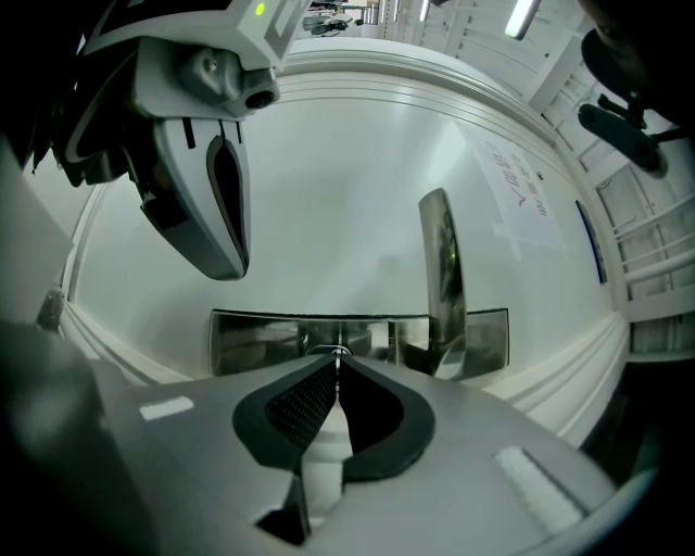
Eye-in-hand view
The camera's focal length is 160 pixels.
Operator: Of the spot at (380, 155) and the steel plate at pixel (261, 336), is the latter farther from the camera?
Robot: No.
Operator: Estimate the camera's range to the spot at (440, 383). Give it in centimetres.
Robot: 6.8cm.
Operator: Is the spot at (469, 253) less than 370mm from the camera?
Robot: Yes.
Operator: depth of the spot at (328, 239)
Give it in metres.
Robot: 0.169m.
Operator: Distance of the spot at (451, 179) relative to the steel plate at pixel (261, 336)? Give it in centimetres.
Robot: 30.6cm.
